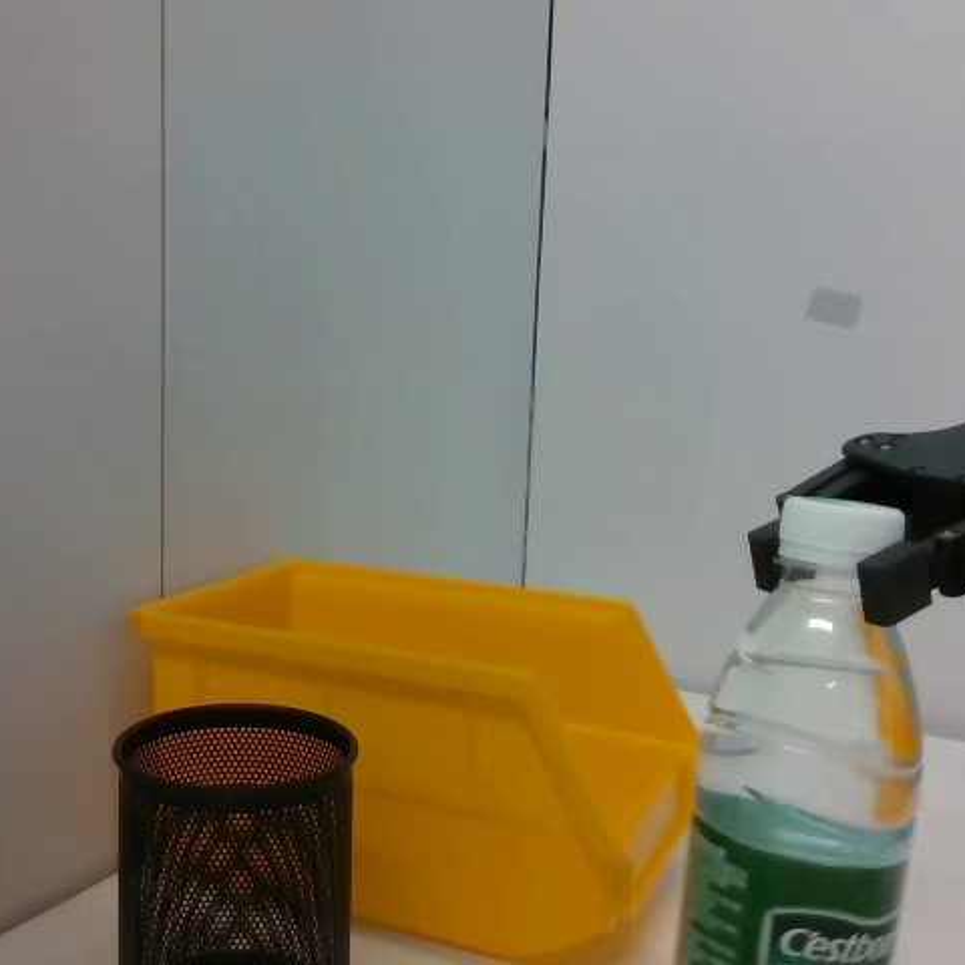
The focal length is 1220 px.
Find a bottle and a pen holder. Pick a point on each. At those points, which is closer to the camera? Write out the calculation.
Bottle: at (807, 807), depth ≈ 34.2 cm
Pen holder: at (234, 835), depth ≈ 38.1 cm
Compare the depths: 34.2 < 38.1
Closer to the camera: bottle
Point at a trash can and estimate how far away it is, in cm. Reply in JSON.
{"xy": [457, 807], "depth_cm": 47.2}
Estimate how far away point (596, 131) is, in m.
0.85
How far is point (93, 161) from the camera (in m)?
0.51
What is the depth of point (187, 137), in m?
0.56
